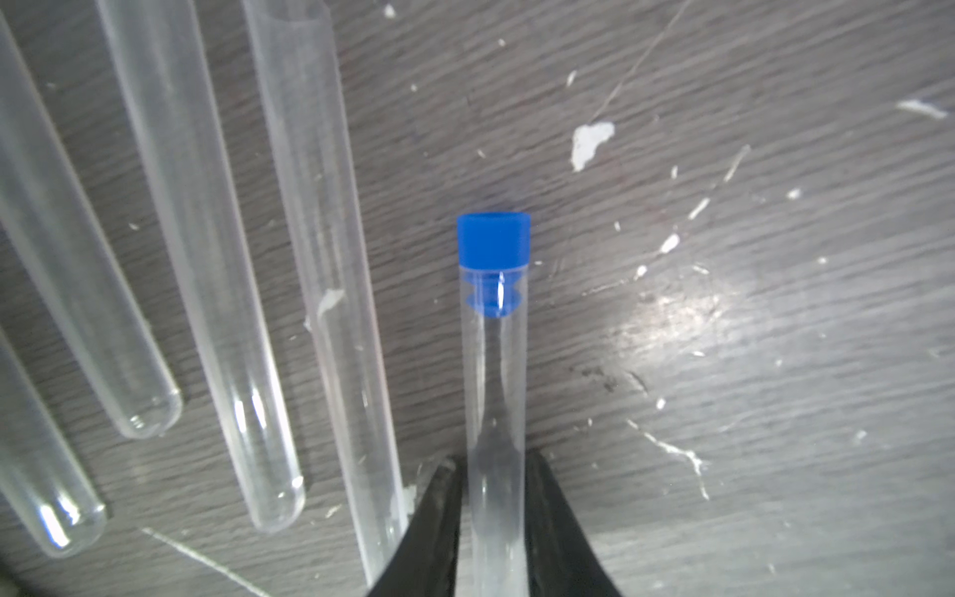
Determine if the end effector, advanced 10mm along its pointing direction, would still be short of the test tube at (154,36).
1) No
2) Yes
2

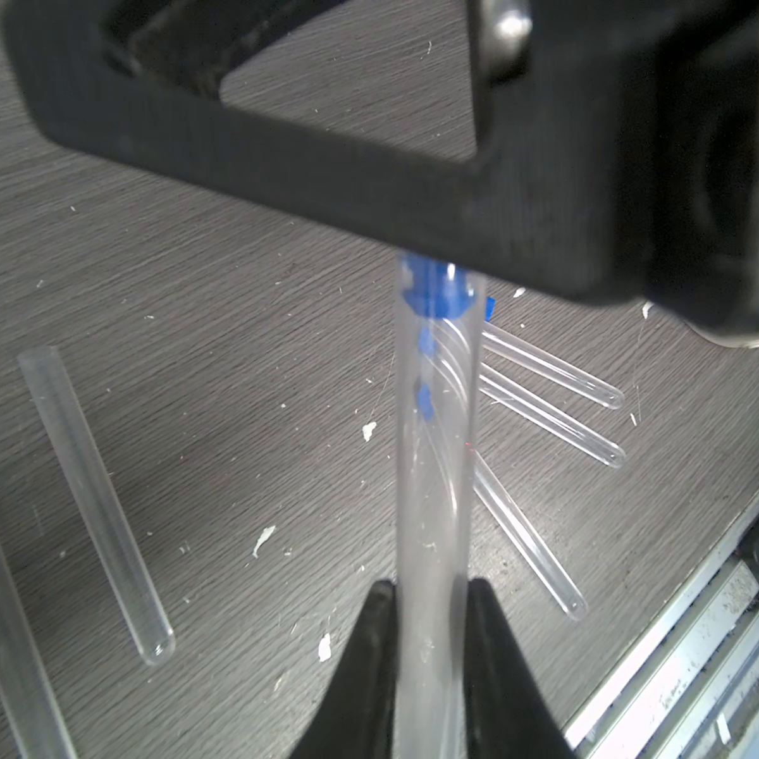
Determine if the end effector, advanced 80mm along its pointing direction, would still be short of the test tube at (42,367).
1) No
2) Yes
2

